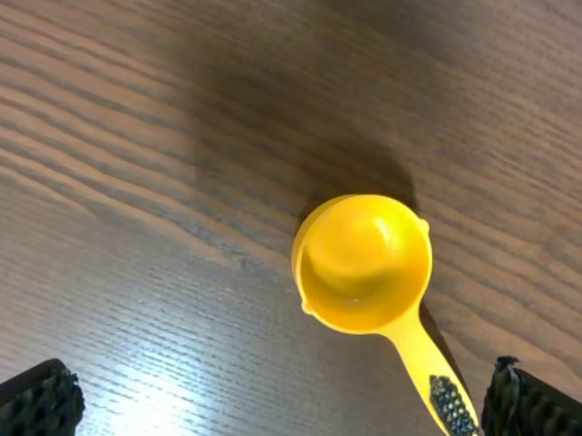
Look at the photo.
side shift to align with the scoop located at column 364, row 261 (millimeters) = right 41
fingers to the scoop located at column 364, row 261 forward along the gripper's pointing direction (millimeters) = 132
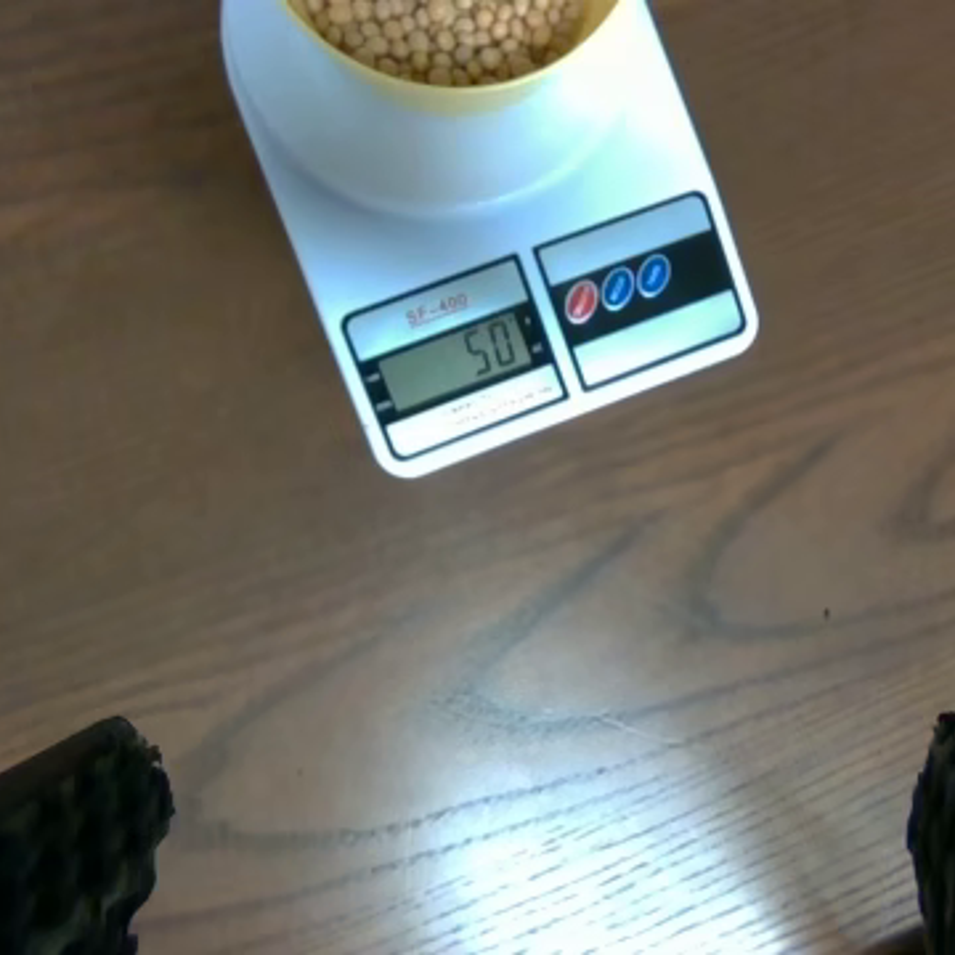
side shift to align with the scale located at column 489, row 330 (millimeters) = left 21
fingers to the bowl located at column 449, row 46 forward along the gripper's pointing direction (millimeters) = 237
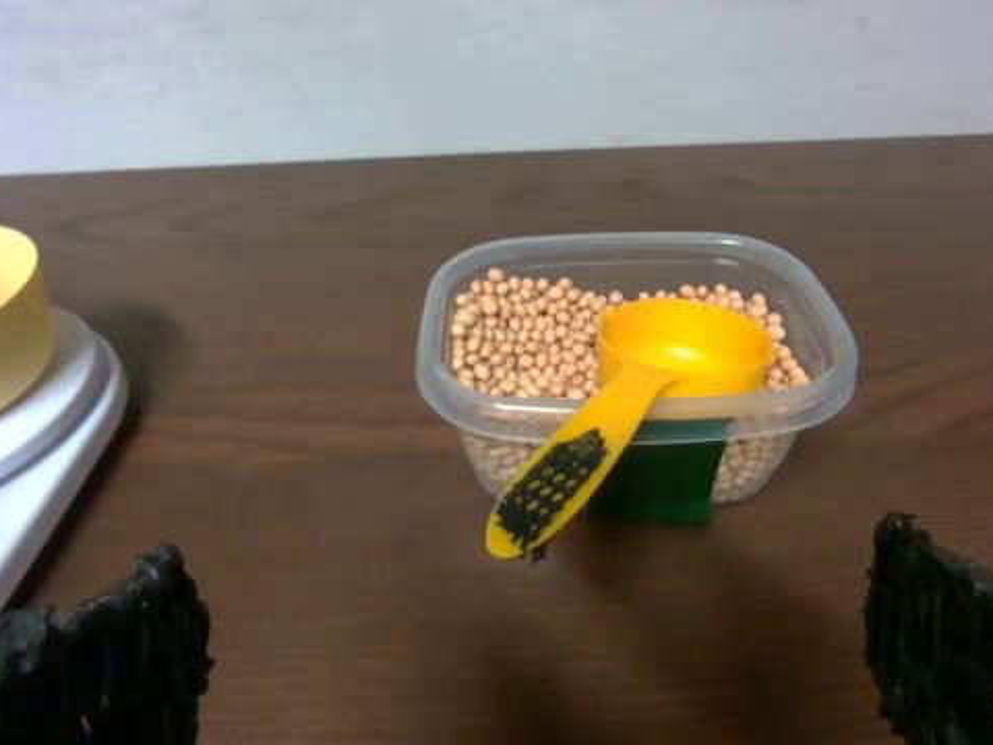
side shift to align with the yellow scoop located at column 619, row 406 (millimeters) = right 31
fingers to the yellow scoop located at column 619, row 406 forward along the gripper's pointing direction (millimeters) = 113
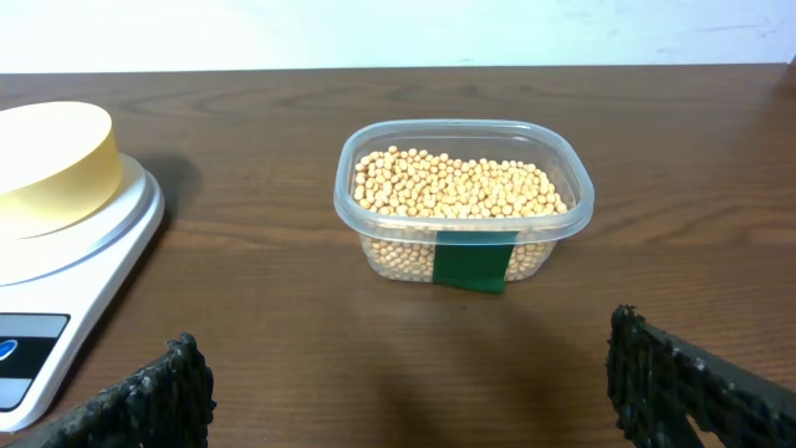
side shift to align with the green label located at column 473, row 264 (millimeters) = right 49
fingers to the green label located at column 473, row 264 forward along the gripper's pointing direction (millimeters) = 150
